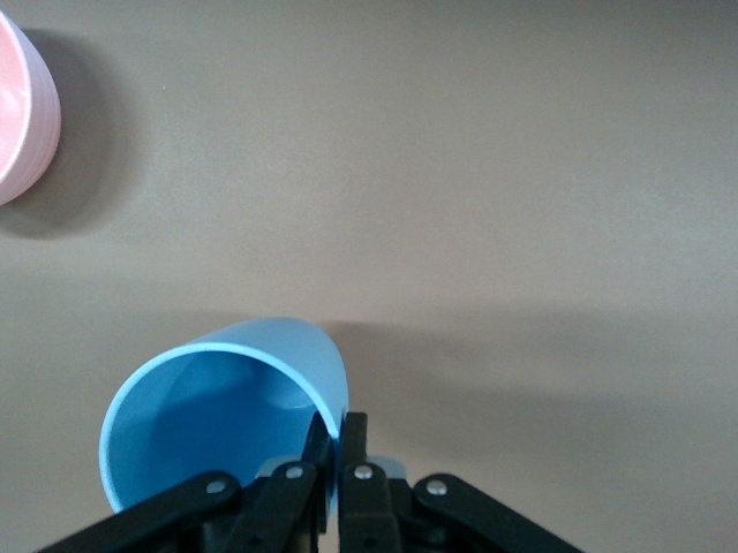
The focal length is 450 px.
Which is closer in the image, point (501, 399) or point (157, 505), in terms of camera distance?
point (157, 505)

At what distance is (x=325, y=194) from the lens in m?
0.291

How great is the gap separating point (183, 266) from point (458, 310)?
0.185 m

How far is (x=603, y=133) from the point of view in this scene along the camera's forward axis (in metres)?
0.284

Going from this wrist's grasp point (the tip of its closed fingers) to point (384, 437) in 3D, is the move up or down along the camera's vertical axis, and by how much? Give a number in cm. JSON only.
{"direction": "down", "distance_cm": 4.8}

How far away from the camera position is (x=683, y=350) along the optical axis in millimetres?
293

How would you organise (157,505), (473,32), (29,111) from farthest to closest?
1. (473,32)
2. (29,111)
3. (157,505)

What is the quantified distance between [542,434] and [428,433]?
77 mm

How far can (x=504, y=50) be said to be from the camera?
28.2 centimetres

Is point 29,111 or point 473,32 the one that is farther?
point 473,32

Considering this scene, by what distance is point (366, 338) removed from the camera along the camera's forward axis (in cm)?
29.7

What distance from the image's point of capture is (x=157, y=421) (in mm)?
167

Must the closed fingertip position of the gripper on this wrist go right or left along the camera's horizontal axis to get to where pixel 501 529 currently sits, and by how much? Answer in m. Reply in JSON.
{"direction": "right", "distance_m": 0.038}

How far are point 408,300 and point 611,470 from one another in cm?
18.1

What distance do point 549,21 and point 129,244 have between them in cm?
30.9

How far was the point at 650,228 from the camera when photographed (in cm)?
28.8

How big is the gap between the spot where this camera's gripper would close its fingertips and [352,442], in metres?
0.030

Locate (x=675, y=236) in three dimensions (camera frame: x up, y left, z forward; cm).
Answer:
(2.7, -19.7, 28.8)

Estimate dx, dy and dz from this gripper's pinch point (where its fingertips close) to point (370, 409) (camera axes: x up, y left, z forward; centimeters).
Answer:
(-2.9, -1.0, 13.7)

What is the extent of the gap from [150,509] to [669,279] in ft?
1.030

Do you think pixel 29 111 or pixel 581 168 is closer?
pixel 29 111

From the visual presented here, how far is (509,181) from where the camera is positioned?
0.288 m

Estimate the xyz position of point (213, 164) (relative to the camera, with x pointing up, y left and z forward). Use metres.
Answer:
(0.075, 0.104, 0.292)

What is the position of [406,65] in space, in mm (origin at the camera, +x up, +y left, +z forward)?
(137, -22, 284)

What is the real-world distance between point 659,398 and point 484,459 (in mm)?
123

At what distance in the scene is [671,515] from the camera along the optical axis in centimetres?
30.1

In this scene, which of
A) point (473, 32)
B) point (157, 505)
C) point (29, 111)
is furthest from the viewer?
point (473, 32)
